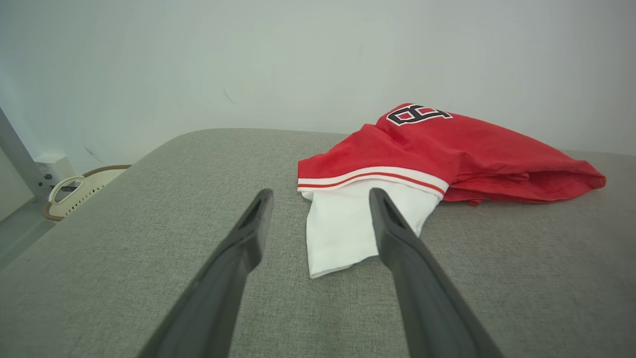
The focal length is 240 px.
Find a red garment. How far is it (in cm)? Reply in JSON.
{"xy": [431, 149], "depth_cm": 24.2}
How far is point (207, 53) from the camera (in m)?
0.55
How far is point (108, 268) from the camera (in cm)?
19.5
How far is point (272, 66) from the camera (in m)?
0.55
